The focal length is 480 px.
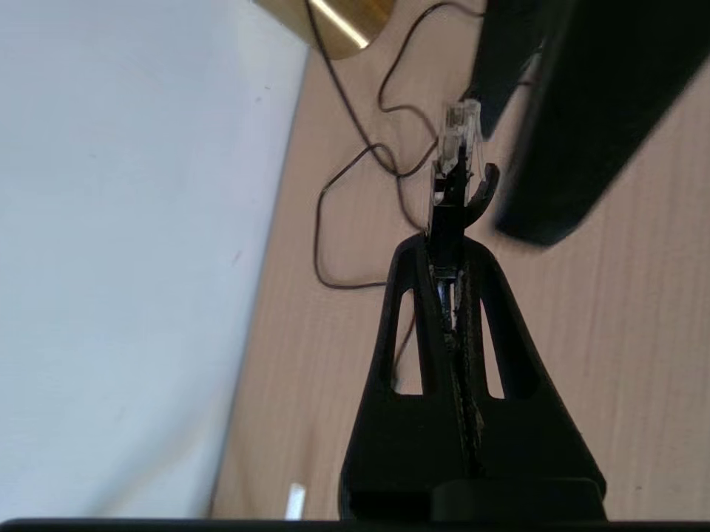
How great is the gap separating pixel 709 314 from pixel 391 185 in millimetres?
272

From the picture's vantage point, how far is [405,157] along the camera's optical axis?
44.7 centimetres

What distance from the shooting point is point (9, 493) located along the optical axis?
1.236ft

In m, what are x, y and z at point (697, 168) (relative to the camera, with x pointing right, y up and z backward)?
(0.224, 0.064, -0.298)

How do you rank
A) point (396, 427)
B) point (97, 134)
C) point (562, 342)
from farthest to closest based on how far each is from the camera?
point (97, 134), point (562, 342), point (396, 427)

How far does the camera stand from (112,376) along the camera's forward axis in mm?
426

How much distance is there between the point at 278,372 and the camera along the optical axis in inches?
19.00

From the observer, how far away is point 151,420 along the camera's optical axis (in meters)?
0.45

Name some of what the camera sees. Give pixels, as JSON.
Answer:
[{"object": "ethernet cable", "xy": [456, 159]}]

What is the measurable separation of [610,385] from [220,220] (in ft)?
1.23

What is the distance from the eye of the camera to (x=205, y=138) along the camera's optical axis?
1.561 feet

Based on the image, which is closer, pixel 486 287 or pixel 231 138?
pixel 486 287

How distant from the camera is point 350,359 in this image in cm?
43.4

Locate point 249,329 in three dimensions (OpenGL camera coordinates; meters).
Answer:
(-0.110, -0.066, -0.524)

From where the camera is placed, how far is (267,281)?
0.52m

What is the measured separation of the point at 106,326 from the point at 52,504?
0.14 metres

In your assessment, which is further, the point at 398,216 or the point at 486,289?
the point at 398,216

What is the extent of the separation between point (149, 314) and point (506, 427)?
0.42 meters
